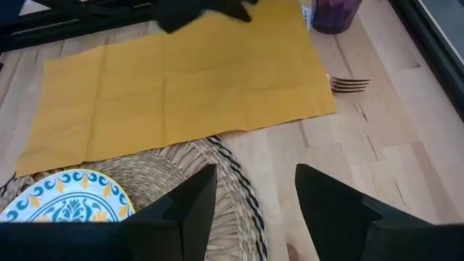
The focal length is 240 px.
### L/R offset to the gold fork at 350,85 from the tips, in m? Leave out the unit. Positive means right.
0.149

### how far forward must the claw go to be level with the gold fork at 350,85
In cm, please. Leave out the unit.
22.3

